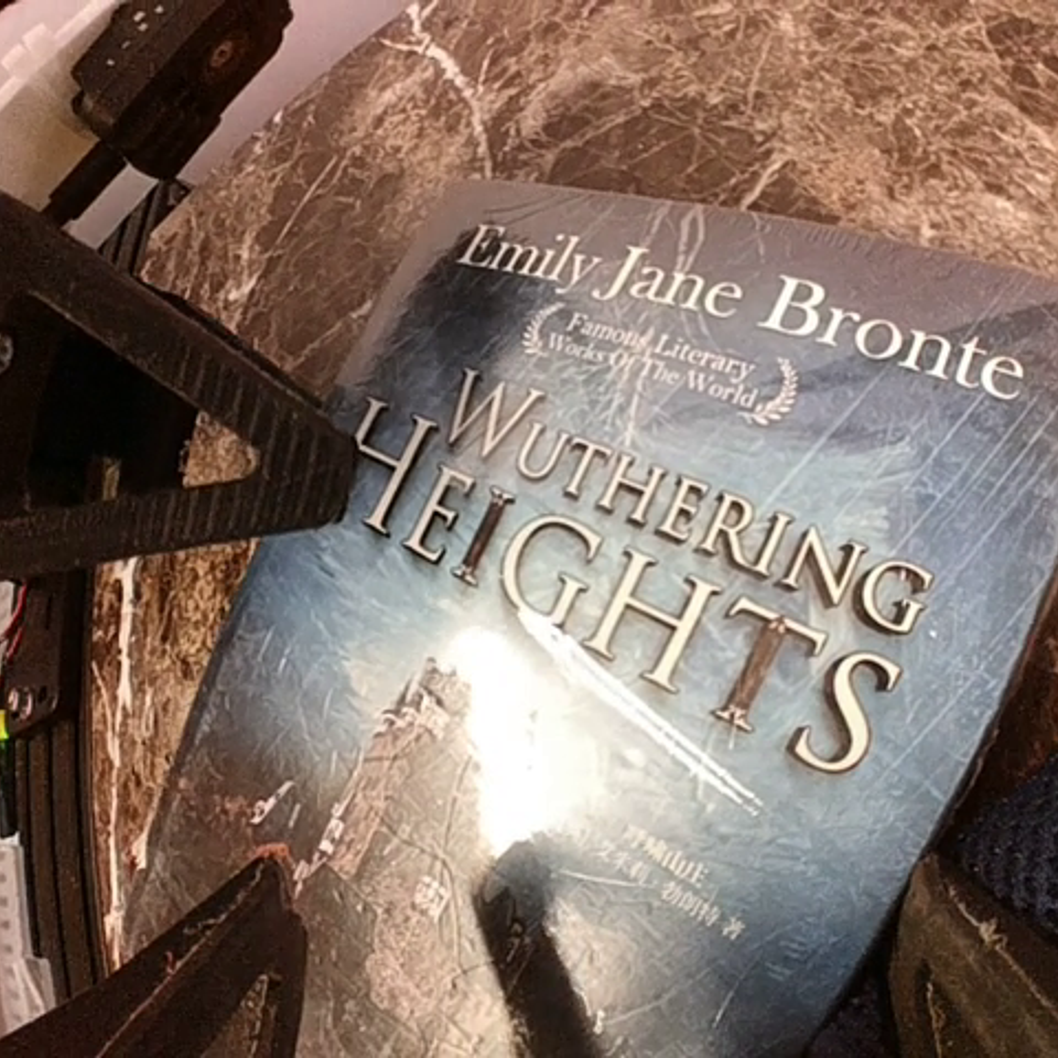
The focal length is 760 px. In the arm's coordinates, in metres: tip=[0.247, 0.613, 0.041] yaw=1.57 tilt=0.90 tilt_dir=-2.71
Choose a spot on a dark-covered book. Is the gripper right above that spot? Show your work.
Dark-covered book: at (605, 728)
Spot straight below the gripper: (622, 904)
Error right in the image ≈ -0.002 m
Error up in the image ≈ 0.027 m
Image right, in the arm's axes = (cos(yaw), sin(yaw)) = (cos(1.57), sin(1.57)) = (0.001, 1.000)
Image up, in the arm's axes = (-sin(yaw), cos(yaw)) = (-1.000, 0.001)
Move = error right × image right + error up × image up = -0.002 × (0.001, 1.000) + 0.027 × (-1.000, 0.001) = (-0.027, -0.002) m
New position = tip + move = (0.247, 0.613) + (-0.027, -0.002) = (0.220, 0.611) m
Length of the move = √((-0.027)² + (-0.002)²) = 0.027 m
Lined up (within 0.02 m)? 0.027 ≥ 0.02, so no
